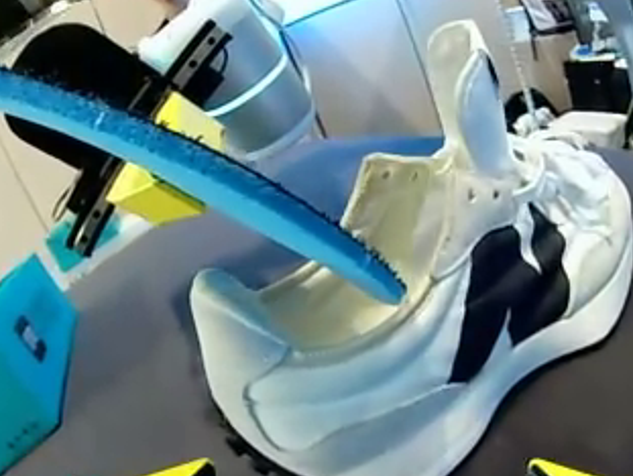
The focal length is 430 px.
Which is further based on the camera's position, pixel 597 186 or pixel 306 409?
pixel 597 186

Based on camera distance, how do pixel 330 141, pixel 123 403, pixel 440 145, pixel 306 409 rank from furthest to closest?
pixel 330 141 > pixel 440 145 > pixel 123 403 > pixel 306 409

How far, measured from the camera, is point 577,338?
0.601 feet

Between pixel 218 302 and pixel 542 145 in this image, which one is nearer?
pixel 218 302

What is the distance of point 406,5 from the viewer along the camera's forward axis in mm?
2302

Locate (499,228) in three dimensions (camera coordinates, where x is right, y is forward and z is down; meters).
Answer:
(0.077, 0.170, -0.005)

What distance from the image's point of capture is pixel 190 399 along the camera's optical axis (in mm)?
306

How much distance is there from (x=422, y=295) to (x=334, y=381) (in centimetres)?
4.3

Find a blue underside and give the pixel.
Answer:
(72, 125)

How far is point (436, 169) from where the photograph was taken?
21.8cm

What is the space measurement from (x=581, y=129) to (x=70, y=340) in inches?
92.58

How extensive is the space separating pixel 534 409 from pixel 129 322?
488 millimetres

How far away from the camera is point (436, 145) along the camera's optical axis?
61.6cm

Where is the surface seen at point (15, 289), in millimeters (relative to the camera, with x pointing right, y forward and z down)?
(-397, 460, 48)

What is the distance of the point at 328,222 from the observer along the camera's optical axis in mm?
99

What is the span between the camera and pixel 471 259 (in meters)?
0.158

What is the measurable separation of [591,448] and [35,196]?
2.589 meters

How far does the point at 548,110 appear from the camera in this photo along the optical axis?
2296 mm
